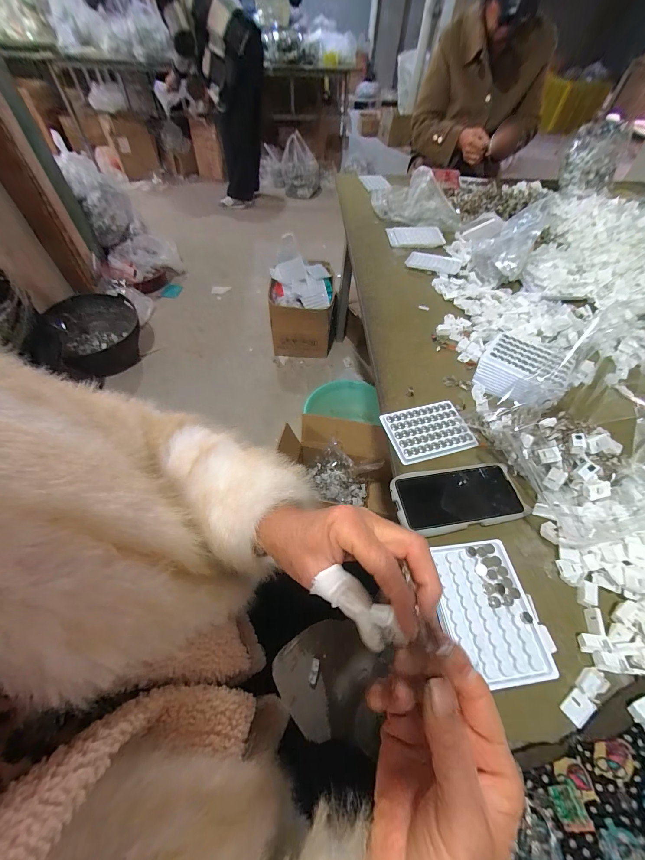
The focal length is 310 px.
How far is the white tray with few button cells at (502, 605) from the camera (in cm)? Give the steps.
Edges: (451, 544), (525, 686)
Actual size ≈ 17.0 cm
Size in pixels = √((525 - 451)² + (686 - 544)²) = 160 px
Distance = focal length · actual size / size in pixels = 310 · 17.0 / 160 = 32.9 cm
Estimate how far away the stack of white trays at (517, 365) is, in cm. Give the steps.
Edges: (478, 359), (566, 388)
Actual size ≈ 15.7 cm
Size in pixels = √((566 - 478)² + (388 - 359)²) = 93 px
Distance = focal length · actual size / size in pixels = 310 · 15.7 / 93 = 52.3 cm
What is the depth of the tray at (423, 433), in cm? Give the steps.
Edges: (390, 443), (467, 424)
Actual size ≈ 12.4 cm
Size in pixels = √((467 - 390)² + (443 - 424)²) = 79 px
Distance = focal length · actual size / size in pixels = 310 · 12.4 / 79 = 48.7 cm
